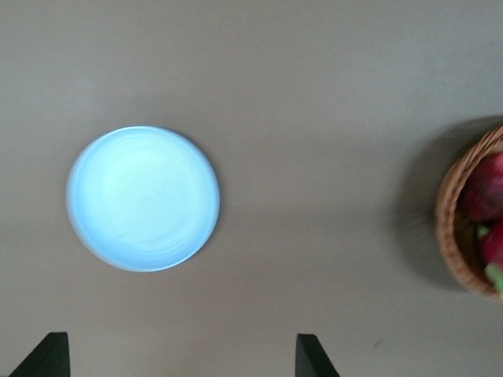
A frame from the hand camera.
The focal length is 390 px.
> Would panning the wrist camera slightly right bring the apple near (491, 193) nearer the image centre?
yes
> For someone being photographed and looking back at this camera, is the apple on their left or right?
left
> For someone being photographed and looking back at this camera, is the blue plate near (142, 188) on their left or right?
right
> To slide the blue plate near (142, 188) away from the centre of the photo, which side of it should you push on, left or right?
right
